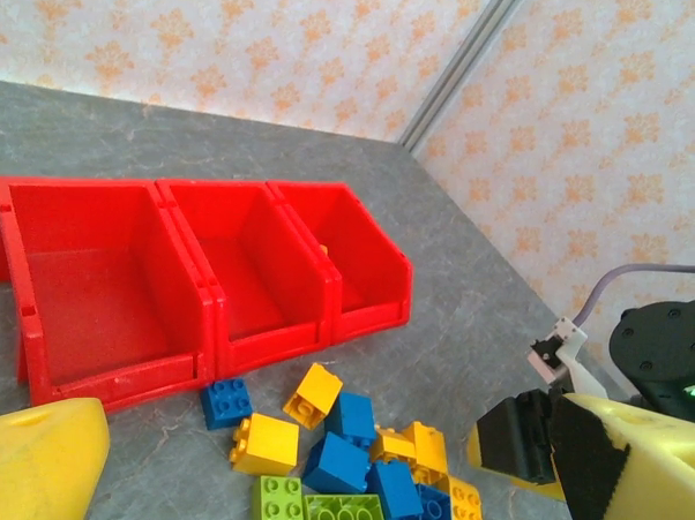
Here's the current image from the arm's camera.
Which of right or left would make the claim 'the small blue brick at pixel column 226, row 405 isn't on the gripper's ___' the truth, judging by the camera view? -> Right.
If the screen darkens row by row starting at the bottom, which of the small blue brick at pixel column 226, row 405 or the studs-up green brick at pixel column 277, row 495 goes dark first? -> The studs-up green brick.
